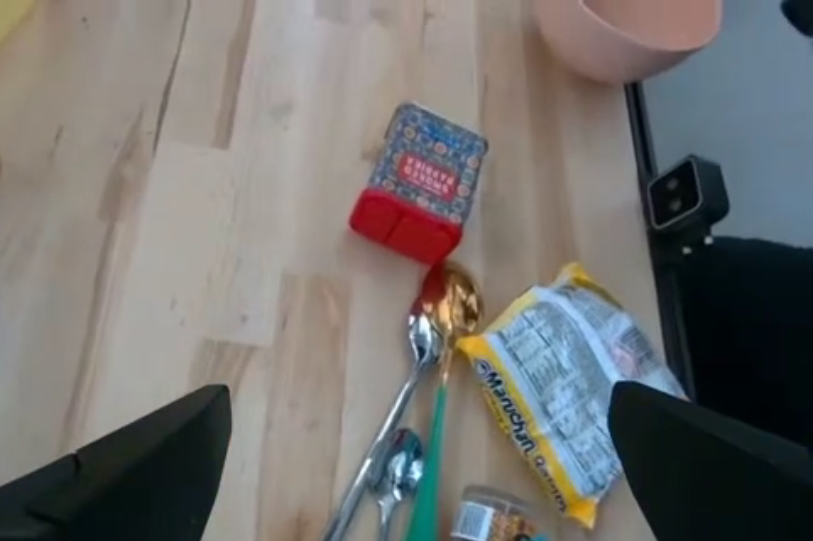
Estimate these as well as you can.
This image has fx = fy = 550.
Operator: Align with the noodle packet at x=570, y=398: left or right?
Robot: Right
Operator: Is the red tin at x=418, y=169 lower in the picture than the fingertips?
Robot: No
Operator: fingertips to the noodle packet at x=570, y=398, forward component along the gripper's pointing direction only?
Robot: 18.0 centimeters
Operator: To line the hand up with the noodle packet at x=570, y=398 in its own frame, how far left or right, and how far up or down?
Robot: Right by 10.3 centimeters, down by 9.9 centimeters
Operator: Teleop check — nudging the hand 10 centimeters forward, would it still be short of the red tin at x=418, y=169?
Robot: Yes
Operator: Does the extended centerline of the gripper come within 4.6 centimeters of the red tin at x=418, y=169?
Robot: Yes
